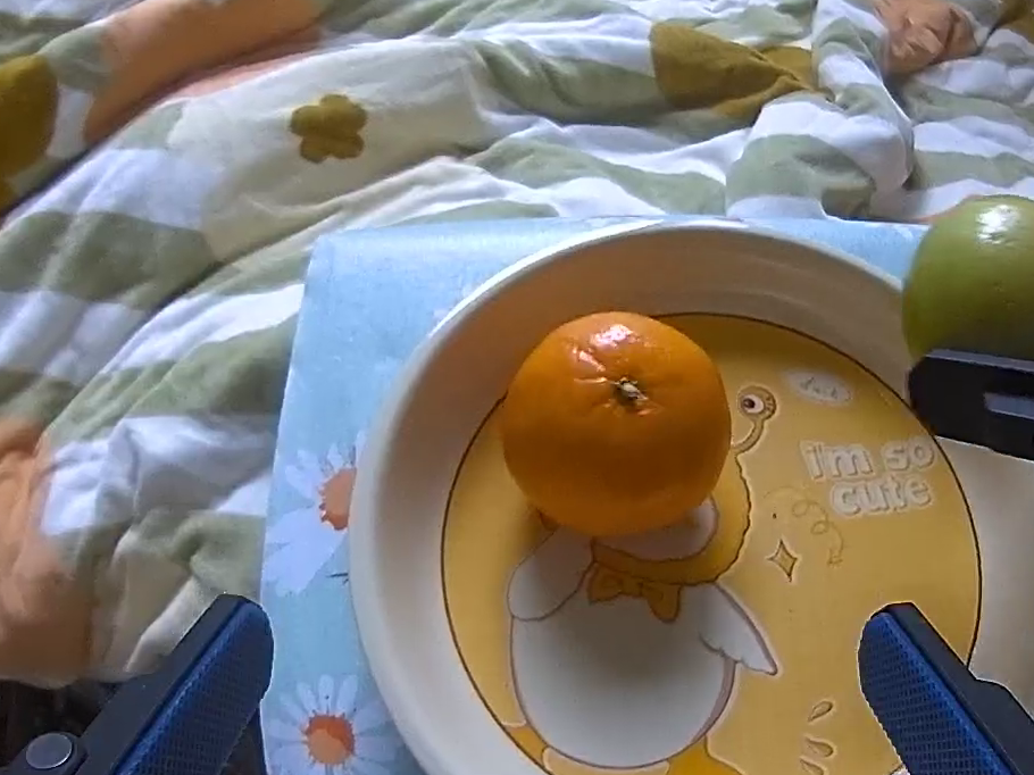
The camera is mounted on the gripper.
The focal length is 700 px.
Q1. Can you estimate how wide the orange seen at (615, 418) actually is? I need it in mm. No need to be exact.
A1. 56mm.

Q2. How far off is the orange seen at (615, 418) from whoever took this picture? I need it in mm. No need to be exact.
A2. 160mm.

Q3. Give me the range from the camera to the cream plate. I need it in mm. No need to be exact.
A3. 167mm.

